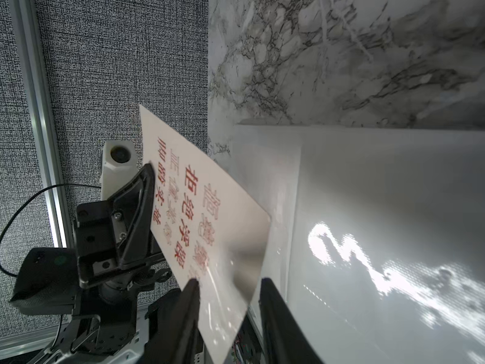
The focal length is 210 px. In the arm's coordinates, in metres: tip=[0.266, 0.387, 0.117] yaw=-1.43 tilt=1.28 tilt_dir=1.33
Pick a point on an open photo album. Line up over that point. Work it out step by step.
Open photo album: pixel (389, 219)
Where the gripper would land: (235, 291)
Offset right in the picture ≈ 0.008 m
Offset up in the picture ≈ 0.027 m
Picture right, in the arm's axes = (cos(yaw), sin(yaw)) = (cos(-1.43), sin(-1.43)) = (0.140, -0.990)
Picture up, in the arm's axes = (-sin(yaw), cos(yaw)) = (0.990, 0.140)
Move = offset right × picture right + offset up × picture up = 0.008 × (0.140, -0.990) + 0.027 × (0.990, 0.140) = (0.028, -0.004) m
Goal = tip + move = (0.266, 0.387) + (0.028, -0.004) = (0.294, 0.383) m
Length of the move = √(0.028² + (-0.004)²) = 0.028 m
Lined up to begin with (within 0.02 m)? 0.028 ≥ 0.02, so no
